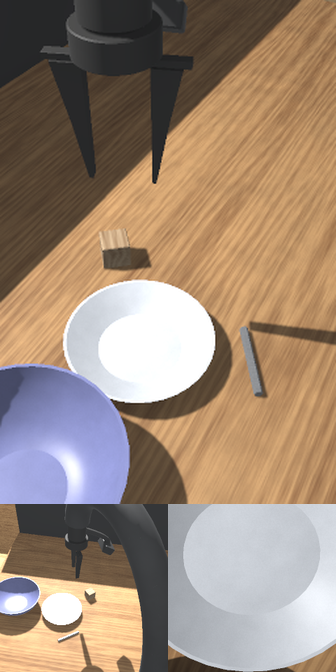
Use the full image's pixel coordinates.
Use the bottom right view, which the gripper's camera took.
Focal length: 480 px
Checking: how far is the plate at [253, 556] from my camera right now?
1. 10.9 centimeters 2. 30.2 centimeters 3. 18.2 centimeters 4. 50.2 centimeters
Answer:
2.
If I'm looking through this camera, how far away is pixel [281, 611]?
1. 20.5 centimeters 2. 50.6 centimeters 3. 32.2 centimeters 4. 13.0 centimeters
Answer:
3.
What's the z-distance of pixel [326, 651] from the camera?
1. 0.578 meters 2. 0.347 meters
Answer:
2.
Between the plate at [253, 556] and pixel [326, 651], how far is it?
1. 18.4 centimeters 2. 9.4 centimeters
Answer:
2.
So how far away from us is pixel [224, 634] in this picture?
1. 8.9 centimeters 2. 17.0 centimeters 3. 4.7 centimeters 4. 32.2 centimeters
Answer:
4.
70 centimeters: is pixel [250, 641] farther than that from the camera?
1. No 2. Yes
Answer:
1.
